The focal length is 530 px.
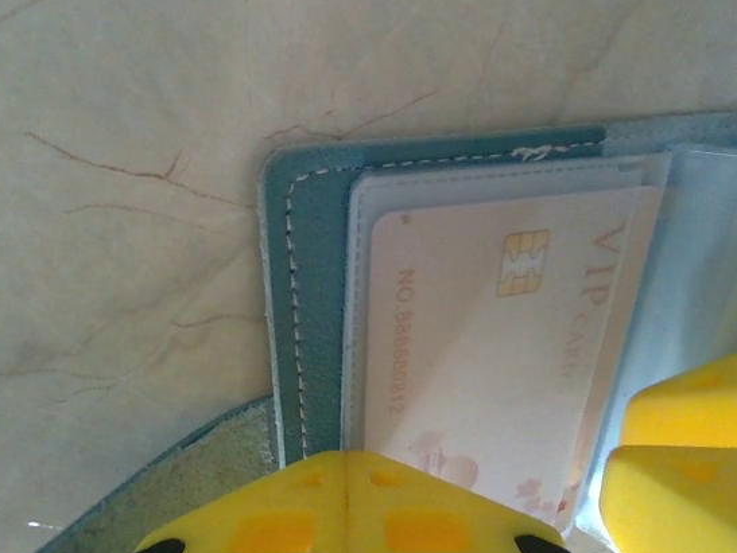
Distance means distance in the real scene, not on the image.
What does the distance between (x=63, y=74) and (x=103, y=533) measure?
71 millimetres

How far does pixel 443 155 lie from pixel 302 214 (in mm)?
24

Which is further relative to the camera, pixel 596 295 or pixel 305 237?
pixel 596 295

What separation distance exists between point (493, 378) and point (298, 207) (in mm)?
48

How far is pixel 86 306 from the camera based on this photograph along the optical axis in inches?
2.76

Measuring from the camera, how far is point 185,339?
0.08 meters

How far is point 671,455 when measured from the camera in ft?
0.27

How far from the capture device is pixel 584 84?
0.09 metres

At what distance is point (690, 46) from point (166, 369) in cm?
10.5

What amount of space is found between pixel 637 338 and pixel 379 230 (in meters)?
0.07

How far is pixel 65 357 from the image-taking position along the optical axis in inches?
2.82

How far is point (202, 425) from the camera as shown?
0.09 meters

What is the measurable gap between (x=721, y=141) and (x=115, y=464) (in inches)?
4.89

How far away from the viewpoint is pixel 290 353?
83mm

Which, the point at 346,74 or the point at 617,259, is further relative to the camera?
the point at 617,259

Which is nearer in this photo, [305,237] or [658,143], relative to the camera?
[305,237]

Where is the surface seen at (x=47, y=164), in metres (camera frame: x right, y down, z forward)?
(-0.039, -0.014, 0.062)

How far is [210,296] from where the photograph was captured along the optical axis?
0.253 ft

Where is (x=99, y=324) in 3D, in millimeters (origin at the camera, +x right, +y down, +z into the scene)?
(-38, 7, 72)

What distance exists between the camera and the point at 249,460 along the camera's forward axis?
0.09m

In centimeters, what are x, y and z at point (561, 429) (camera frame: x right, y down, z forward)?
(3.9, 3.1, 10.9)
